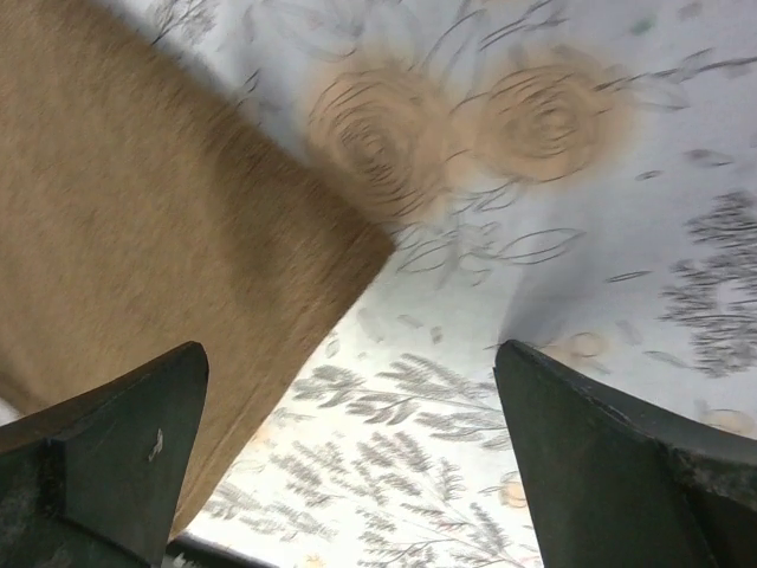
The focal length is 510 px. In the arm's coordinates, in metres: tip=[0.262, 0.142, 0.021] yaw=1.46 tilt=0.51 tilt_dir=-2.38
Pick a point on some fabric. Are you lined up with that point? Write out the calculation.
Fabric: at (90, 227)
Going straight down, the gripper lands at: (375, 318)
Gap right in the image ≈ -0.117 m
Gap up in the image ≈ 0.012 m
Image right, in the arm's axes = (cos(yaw), sin(yaw)) = (cos(1.46), sin(1.46)) = (0.111, 0.994)
Image up, in the arm's axes = (-sin(yaw), cos(yaw)) = (-0.994, 0.111)
Move = gap right · image right + gap up · image up = -0.117 · (0.111, 0.994) + 0.012 · (-0.994, 0.111) = (-0.025, -0.115) m
Target = tip + move = (0.262, 0.142) + (-0.025, -0.115) = (0.237, 0.027) m
Distance to move = √((-0.025)² + (-0.115)²) = 0.118 m
Lined up (within 0.02 m)? 0.118 ≥ 0.02, so no
